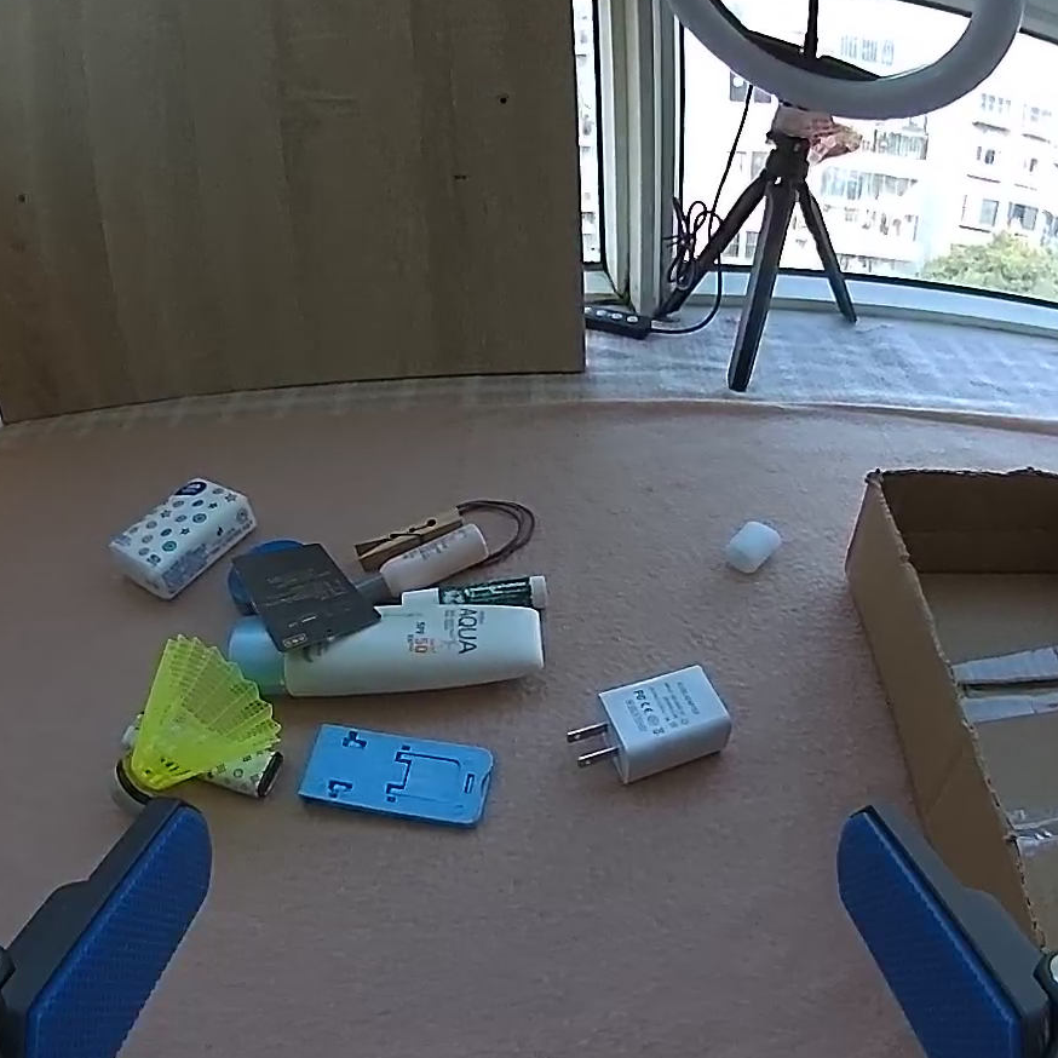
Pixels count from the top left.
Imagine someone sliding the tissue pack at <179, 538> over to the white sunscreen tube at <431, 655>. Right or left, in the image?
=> right
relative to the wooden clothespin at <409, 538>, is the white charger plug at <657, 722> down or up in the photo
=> down
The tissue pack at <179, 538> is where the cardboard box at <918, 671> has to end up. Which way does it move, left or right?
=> left
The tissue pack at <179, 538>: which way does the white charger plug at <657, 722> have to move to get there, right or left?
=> left
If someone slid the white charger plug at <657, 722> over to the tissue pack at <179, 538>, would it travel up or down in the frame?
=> up
